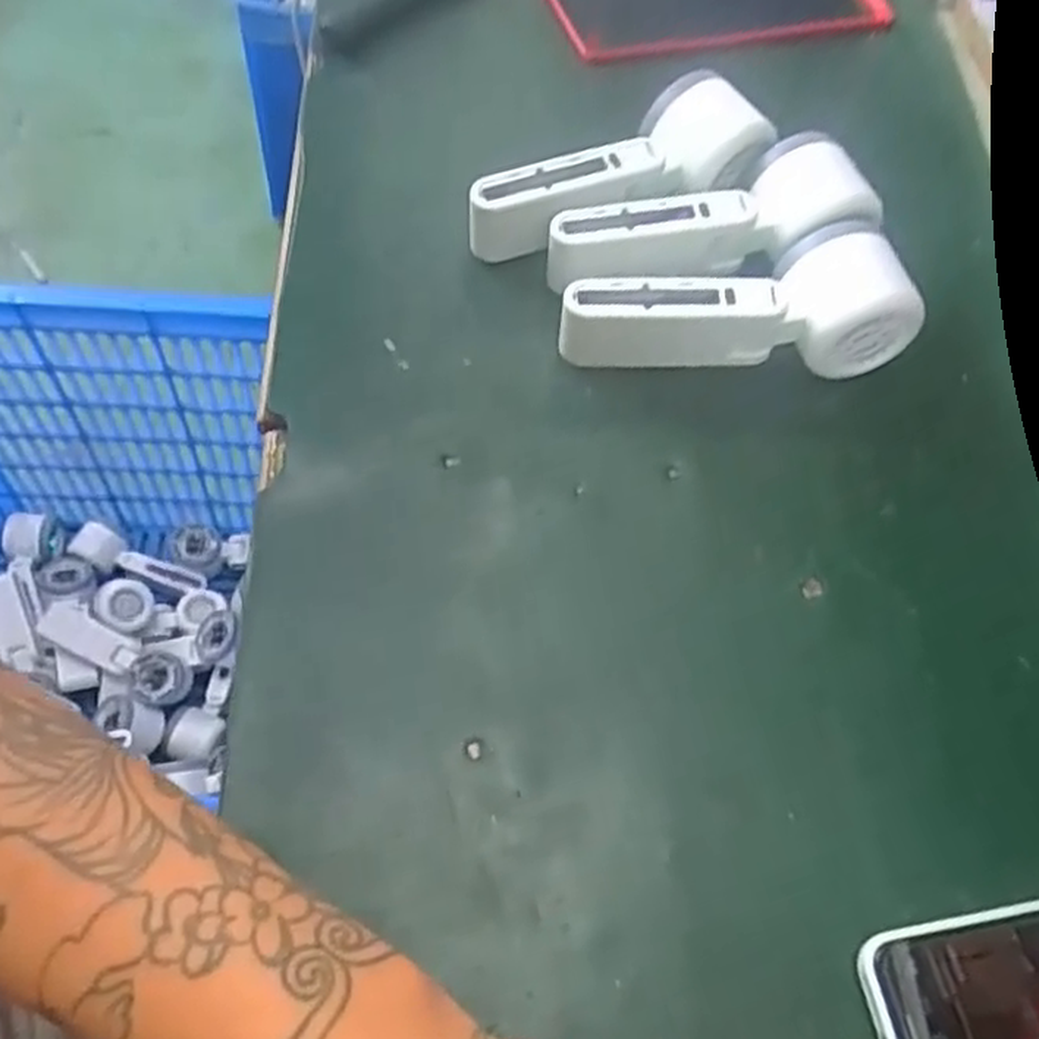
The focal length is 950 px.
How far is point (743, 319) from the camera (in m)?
0.43
